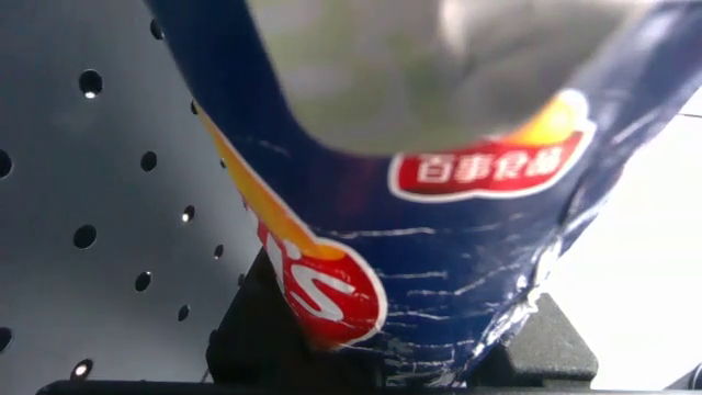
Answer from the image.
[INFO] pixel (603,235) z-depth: 251 mm
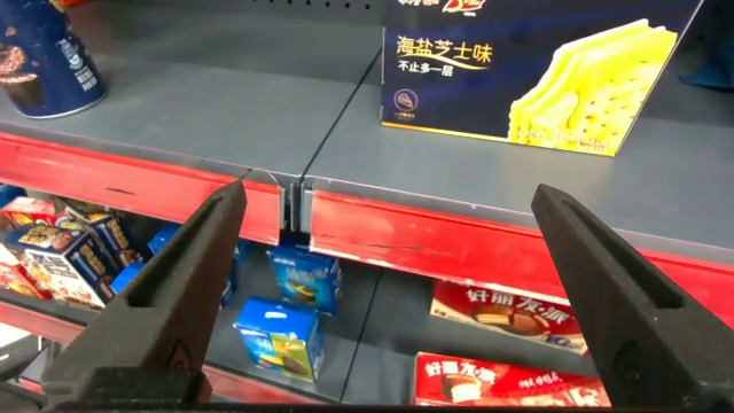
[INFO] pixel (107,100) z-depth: 327 mm
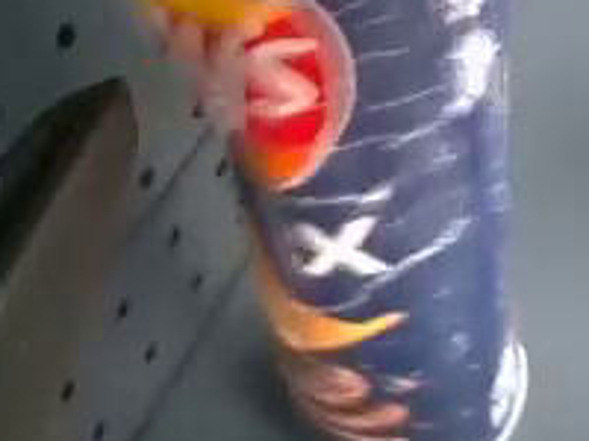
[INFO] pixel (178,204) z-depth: 264 mm
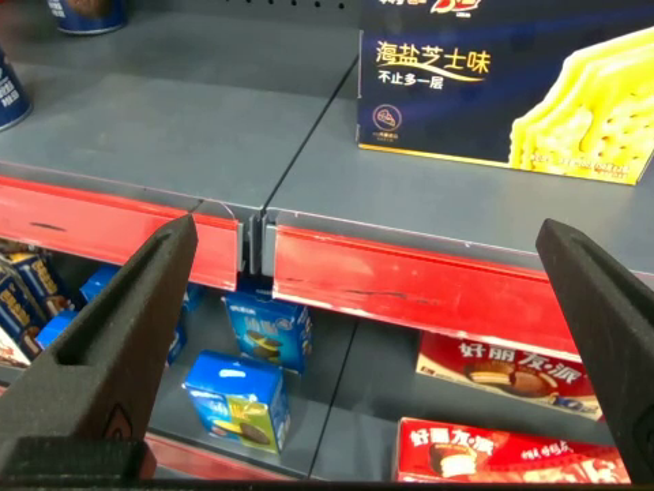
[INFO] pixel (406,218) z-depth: 246 mm
